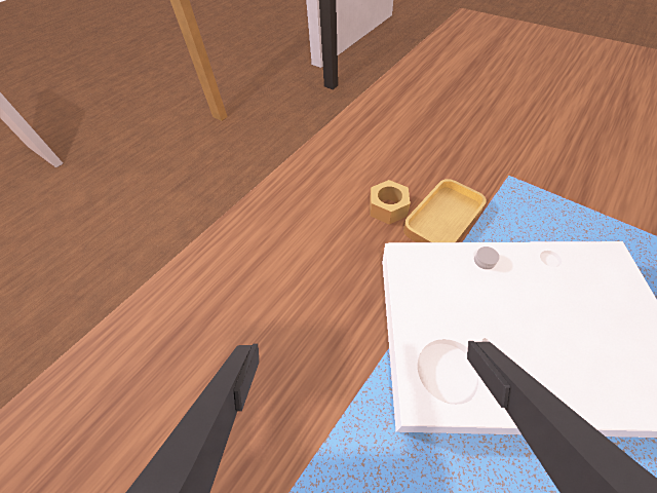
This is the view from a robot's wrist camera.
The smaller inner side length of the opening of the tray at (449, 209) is 3.8 centimetres.
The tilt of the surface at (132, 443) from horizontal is 0°.
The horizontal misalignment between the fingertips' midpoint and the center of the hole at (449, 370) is 5.7 centimetres.
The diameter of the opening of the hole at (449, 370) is 3.6 centimetres.
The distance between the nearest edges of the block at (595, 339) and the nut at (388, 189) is 3.9 centimetres.
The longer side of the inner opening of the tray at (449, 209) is 6.7 centimetres.
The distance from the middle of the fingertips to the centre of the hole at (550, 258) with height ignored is 16.5 centimetres.
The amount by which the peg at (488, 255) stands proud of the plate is 0.7 centimetres.
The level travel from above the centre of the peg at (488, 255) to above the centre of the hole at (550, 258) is 4.5 centimetres.
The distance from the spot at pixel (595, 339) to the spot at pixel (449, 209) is 14.0 centimetres.
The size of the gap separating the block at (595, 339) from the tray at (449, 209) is 0.7 centimetres.
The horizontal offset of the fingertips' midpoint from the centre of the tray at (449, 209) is 17.3 centimetres.
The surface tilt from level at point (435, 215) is 0°.
